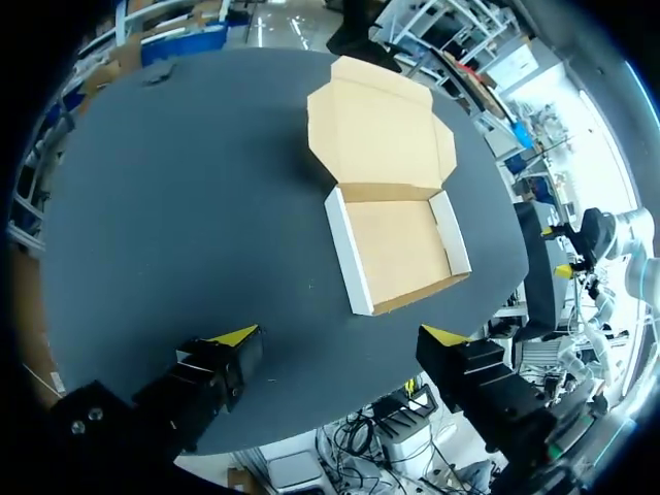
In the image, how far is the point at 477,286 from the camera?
0.368 m

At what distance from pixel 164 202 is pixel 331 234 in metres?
0.212

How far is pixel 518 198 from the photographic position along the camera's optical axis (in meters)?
2.577

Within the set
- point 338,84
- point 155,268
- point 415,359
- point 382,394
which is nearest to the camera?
point 155,268

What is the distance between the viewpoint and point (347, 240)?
235 mm

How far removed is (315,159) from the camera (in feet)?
0.913

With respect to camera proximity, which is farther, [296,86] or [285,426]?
[296,86]

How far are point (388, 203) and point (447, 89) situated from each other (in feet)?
12.606

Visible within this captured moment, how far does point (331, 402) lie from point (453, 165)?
40.0 centimetres

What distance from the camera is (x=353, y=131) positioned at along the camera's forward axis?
0.226 metres

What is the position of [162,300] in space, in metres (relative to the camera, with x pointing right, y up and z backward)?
(-0.187, -0.048, -0.169)

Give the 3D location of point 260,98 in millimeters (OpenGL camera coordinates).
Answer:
(-127, 252, -266)

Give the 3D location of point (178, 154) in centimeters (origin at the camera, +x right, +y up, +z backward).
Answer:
(-20.9, 13.1, -20.2)

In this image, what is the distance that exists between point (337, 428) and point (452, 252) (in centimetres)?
95.4

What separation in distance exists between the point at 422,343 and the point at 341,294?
0.158 m

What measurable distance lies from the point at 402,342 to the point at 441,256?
15.8 centimetres

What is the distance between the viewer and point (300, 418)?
198 mm

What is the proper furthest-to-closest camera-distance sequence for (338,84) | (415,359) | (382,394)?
(415,359) → (382,394) → (338,84)

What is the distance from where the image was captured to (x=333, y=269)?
255mm

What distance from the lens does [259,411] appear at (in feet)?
0.600

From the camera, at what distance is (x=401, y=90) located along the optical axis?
0.243 m

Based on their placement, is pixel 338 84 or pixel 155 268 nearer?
pixel 155 268

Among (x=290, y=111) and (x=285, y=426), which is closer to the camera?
(x=285, y=426)
